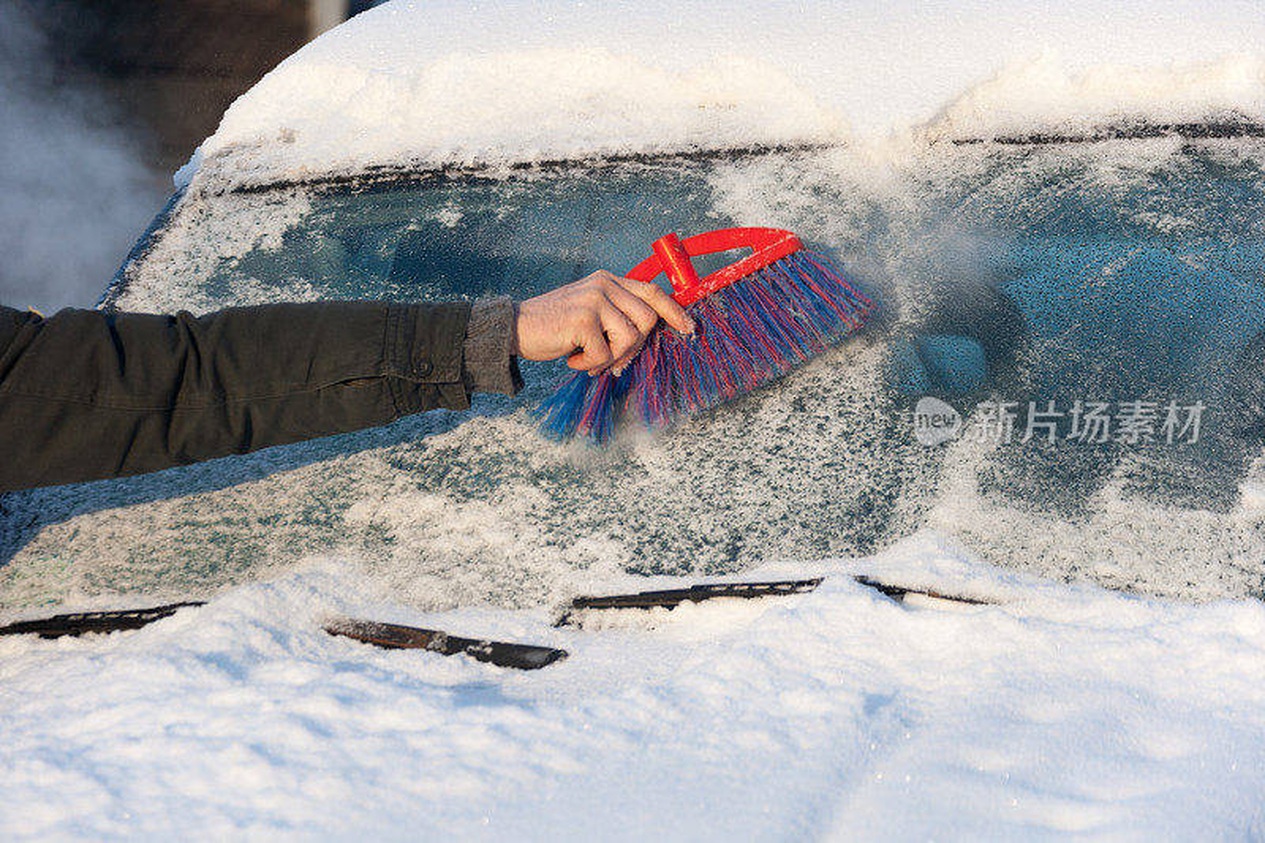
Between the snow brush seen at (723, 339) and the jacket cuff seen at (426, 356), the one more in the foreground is the jacket cuff.
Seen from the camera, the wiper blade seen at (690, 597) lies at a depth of 122.7 centimetres.
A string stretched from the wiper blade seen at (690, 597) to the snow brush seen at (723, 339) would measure 30.1 centimetres.
